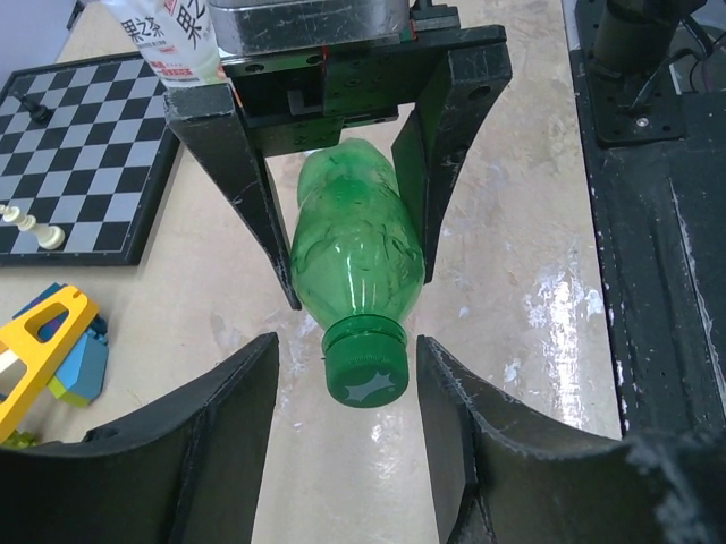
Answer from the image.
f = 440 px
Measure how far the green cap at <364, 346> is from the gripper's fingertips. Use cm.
From the fingertips, the distance to the green cap at <364, 346> comes to 0.7 centimetres.
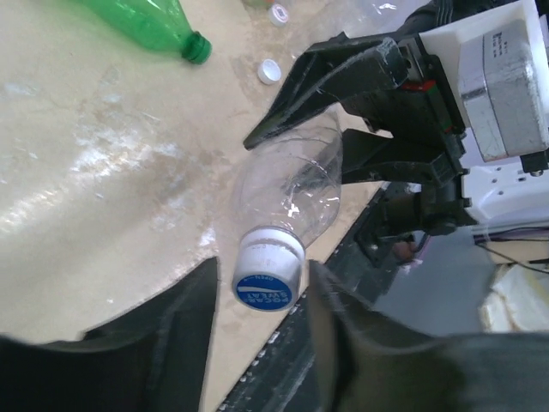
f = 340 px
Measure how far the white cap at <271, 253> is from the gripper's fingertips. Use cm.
From the fingertips, the distance to the white cap at <271, 253> comes to 0.7 centimetres.
